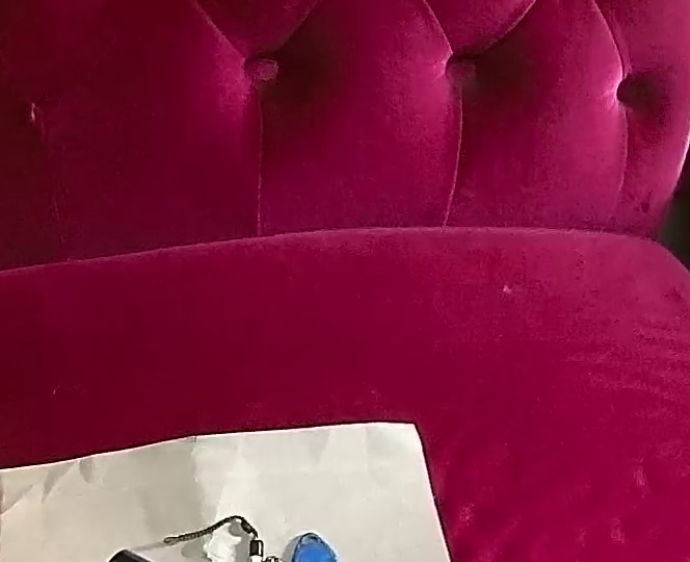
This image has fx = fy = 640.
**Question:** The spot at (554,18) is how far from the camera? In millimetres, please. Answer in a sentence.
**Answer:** The distance from the camera to the spot at (554,18) is 533 mm.

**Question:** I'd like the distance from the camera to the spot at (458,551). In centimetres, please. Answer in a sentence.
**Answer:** In this image, the depth of the spot at (458,551) is roughly 35 cm.

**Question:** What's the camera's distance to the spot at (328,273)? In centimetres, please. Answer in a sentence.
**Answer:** The estimated depth of the spot at (328,273) from the camera is 53 cm.

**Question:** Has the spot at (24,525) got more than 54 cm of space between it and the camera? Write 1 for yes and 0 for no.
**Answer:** 0

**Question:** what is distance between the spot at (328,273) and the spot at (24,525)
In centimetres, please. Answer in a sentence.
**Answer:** The spot at (328,273) and the spot at (24,525) are 30 cm apart.

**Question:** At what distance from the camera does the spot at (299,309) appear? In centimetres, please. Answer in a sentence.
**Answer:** From the viewpoint of this photo, the spot at (299,309) is 49 cm away.

